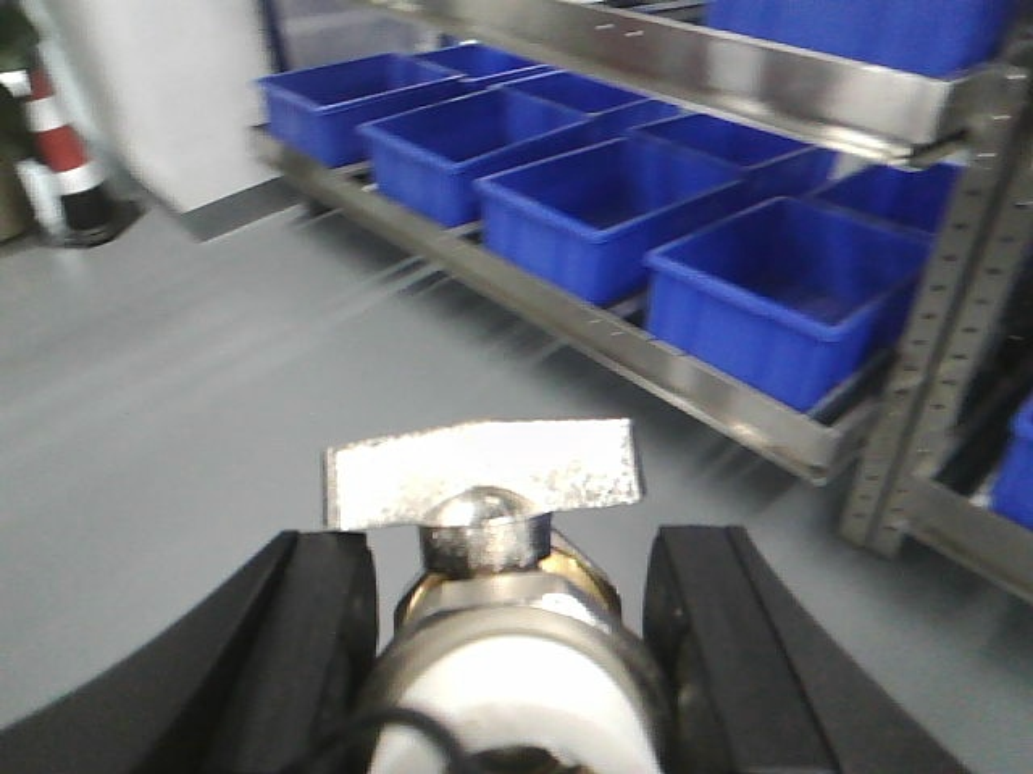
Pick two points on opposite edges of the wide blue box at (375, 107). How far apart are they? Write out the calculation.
Real size ≈ 58.7 cm
Endpoints: (268, 127), (468, 90)
Apparent size = √((468 − 268)² + (127 − 90)²) = 203 px
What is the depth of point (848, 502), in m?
1.370
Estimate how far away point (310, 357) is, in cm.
207.6
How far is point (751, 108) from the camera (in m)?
0.986
